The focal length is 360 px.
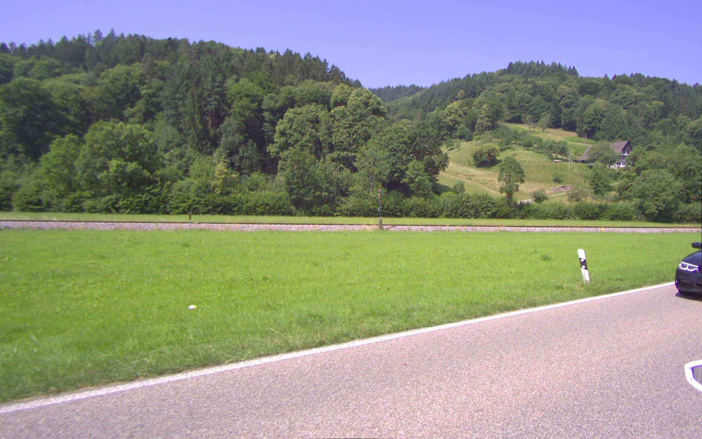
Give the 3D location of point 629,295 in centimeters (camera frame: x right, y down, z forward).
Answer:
(564, 145, 736)

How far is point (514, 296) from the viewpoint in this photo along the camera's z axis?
7.15 m

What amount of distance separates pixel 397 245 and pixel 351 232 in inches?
396

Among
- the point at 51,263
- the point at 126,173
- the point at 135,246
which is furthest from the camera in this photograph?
the point at 126,173

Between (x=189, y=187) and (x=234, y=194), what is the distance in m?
8.69

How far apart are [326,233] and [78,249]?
60.7ft

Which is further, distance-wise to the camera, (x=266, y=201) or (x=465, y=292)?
(x=266, y=201)

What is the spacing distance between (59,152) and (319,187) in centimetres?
4996

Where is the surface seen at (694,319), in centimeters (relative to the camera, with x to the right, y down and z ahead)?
(534, 147, 564)

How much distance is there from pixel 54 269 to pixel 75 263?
82.2 inches

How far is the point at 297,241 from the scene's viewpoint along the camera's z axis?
81.3 feet

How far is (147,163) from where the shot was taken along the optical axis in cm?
6958

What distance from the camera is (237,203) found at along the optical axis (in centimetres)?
7182

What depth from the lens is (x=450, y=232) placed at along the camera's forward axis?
3678 cm

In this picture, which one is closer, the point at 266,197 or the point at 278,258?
the point at 278,258

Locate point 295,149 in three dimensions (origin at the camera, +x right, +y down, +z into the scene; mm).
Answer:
(-12210, -14644, 75561)

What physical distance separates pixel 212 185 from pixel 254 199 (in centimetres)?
861

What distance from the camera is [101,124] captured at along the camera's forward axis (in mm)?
67030

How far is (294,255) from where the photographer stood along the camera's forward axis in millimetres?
17565

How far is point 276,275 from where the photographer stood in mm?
11999

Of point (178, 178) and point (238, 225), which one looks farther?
point (178, 178)

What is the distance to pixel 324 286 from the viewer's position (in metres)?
10.7

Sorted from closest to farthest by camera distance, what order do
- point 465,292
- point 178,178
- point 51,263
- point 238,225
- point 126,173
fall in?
point 465,292 → point 51,263 → point 238,225 → point 126,173 → point 178,178
